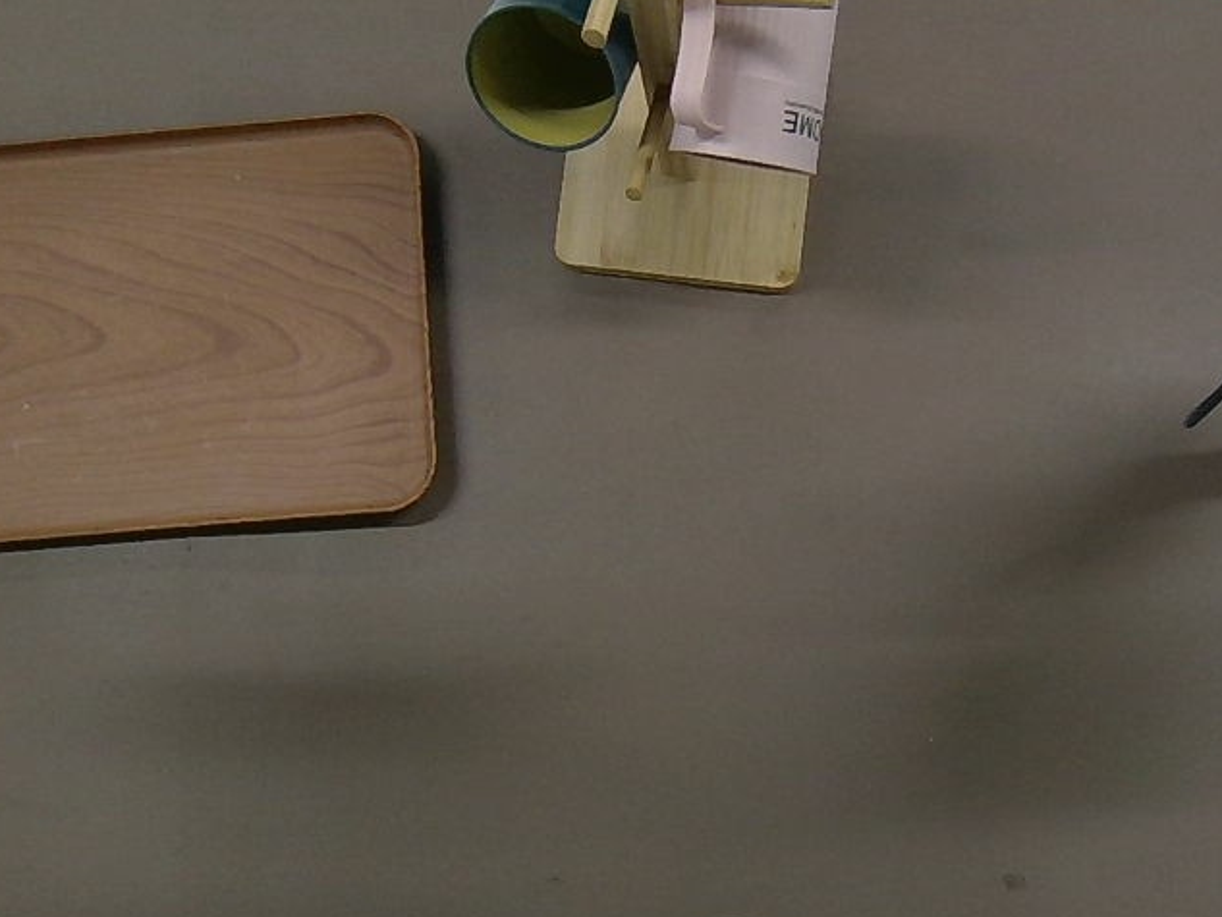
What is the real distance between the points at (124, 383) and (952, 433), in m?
0.539
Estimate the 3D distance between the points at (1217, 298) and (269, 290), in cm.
62.4
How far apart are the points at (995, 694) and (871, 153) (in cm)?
36.8
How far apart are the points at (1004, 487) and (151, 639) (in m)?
0.558
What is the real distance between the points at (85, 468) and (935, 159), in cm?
59.1
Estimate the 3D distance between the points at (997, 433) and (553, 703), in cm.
33.8
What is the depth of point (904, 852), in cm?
83.9
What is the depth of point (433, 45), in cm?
88.2
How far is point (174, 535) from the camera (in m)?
0.844
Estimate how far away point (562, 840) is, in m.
0.840
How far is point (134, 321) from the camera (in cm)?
85.6
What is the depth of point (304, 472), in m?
0.847
